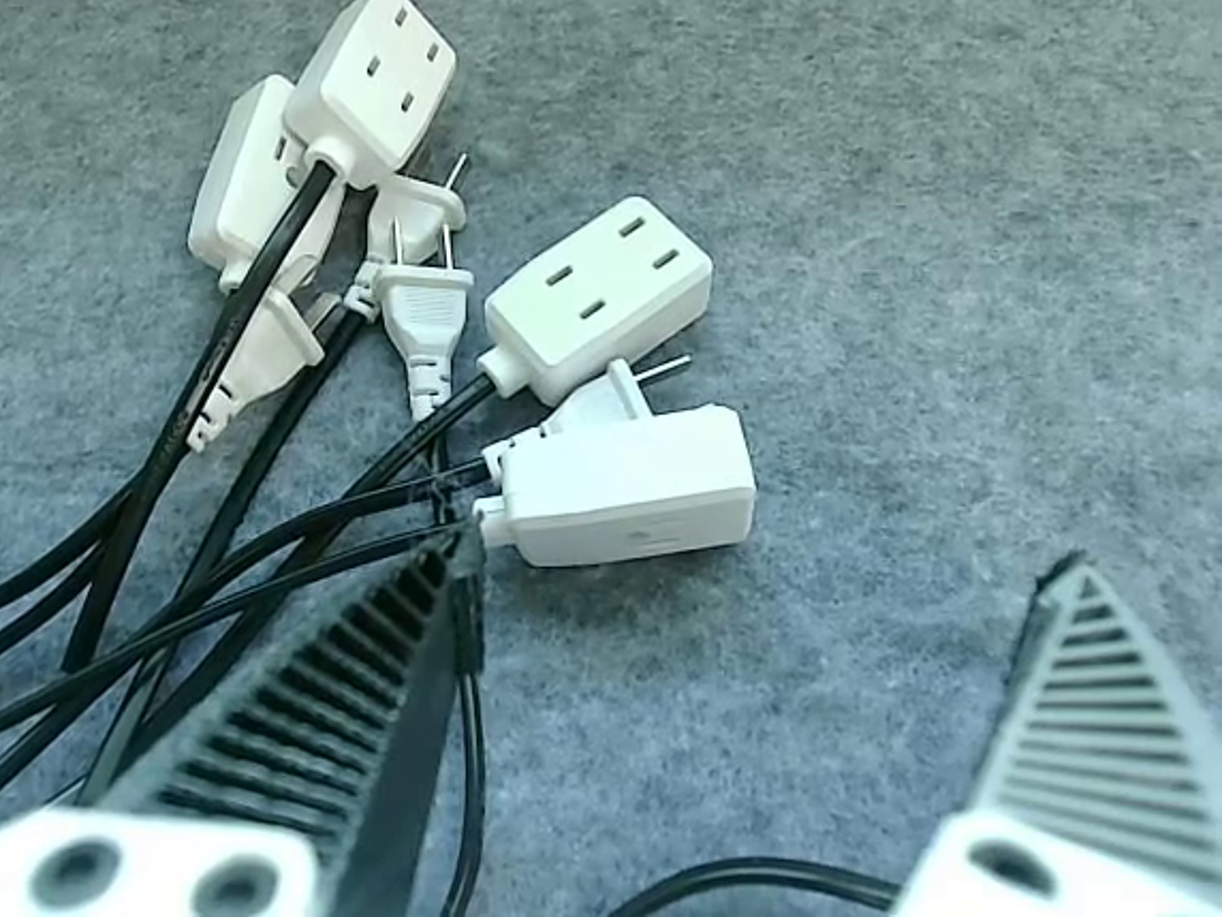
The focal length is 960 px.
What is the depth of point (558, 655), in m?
0.219
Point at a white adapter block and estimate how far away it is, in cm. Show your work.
Location: (663, 484)
Edges: (477, 516), (751, 469)
Size in the image = sqrt((751 - 477)^2 + (516 - 469)^2) = 278 px
Physical size ≈ 6.0 cm
Depth = focal length * physical size / size in the image = 960 * 6.0 / 278 = 20.7 cm
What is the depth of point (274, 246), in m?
0.237
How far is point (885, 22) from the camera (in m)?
0.302
